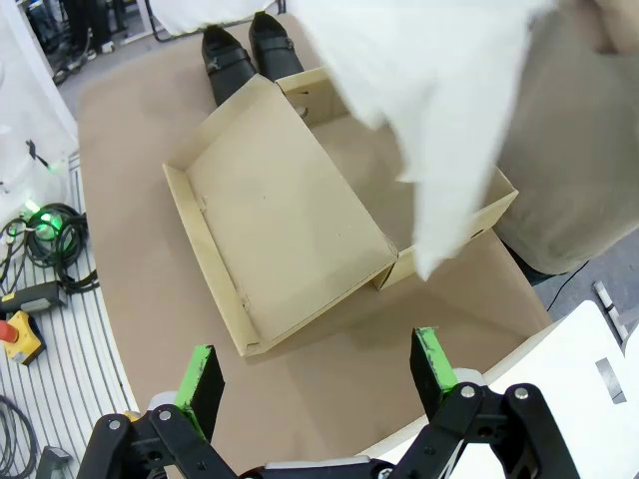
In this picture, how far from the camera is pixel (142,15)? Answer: The camera is separated from pixel (142,15) by 2.257 metres.
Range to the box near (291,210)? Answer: Relative to the camera, the box near (291,210) sits at a depth of 0.456 metres.
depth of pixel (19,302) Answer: The z-distance from the camera to pixel (19,302) is 0.545 metres.
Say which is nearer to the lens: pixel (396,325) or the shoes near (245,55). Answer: Of pixel (396,325) and the shoes near (245,55), the one in front from the camera's view is pixel (396,325).
